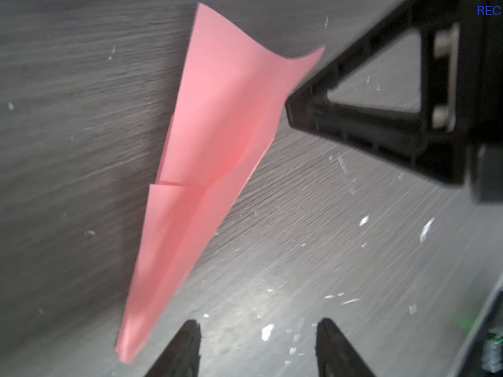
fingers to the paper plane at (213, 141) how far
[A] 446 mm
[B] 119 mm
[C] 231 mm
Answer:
B
